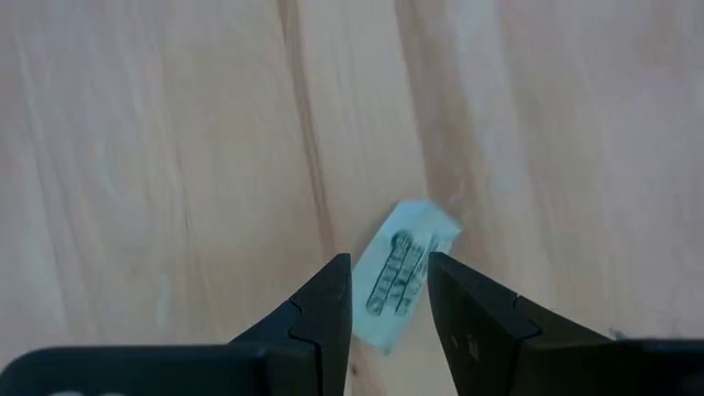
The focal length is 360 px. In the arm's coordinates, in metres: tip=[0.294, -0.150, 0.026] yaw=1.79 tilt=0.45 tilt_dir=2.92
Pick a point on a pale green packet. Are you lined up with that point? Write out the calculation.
Pale green packet: at (419, 230)
Where the gripper would land: (363, 254)
Offset right in the picture ≈ 0.025 m
Offset up in the picture ≈ 0.010 m
Picture right, in the arm's axes = (cos(yaw), sin(yaw)) = (cos(1.79), sin(1.79)) = (-0.217, 0.976)
Picture up, in the arm's axes = (-sin(yaw), cos(yaw)) = (-0.976, -0.217)
Move = offset right × picture right + offset up × picture up = 0.025 × (-0.217, 0.976) + 0.010 × (-0.976, -0.217) = (-0.015, 0.022) m
Goal = tip + move = (0.294, -0.150) + (-0.015, 0.022) = (0.279, -0.128) m
Distance to move = √((-0.015)² + 0.022²) = 0.027 m
Lined up (within 0.02 m)? 0.027 ≥ 0.02, so no
